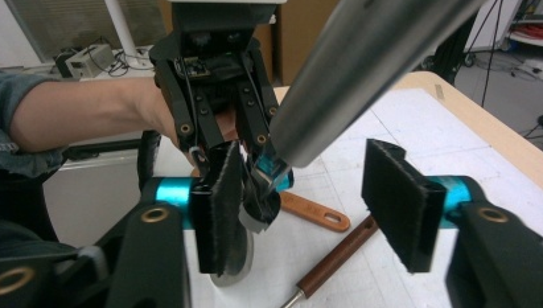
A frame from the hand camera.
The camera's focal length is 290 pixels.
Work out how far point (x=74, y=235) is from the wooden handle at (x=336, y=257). Estimated: 117.3 centimetres.
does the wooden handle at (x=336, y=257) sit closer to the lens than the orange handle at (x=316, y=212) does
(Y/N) Y.
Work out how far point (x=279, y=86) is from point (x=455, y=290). My estimate is 193.0 centimetres.
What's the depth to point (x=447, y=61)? Close to 126.6 centimetres.
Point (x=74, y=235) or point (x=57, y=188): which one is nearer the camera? Point (x=74, y=235), it seems.
